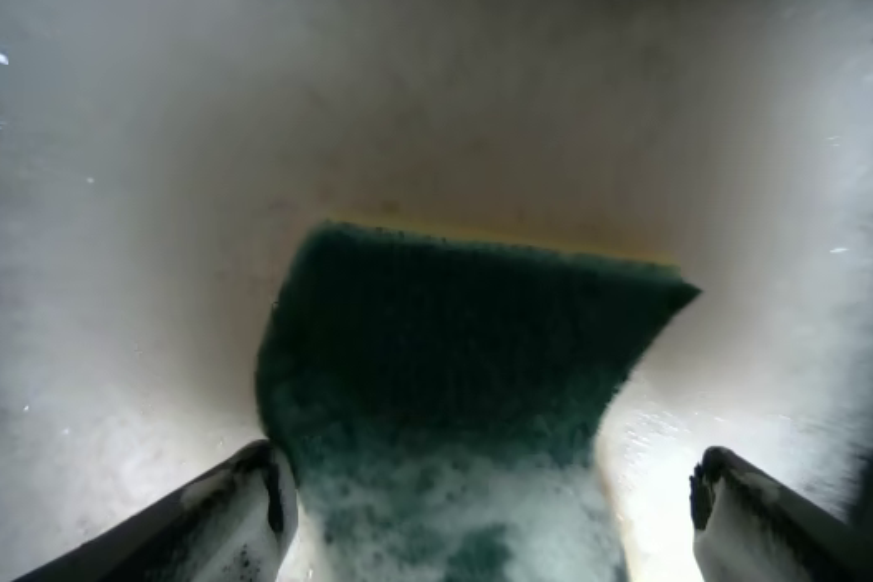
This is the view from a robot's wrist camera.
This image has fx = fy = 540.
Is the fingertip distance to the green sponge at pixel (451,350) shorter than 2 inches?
Yes
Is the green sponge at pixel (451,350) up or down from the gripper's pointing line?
Up
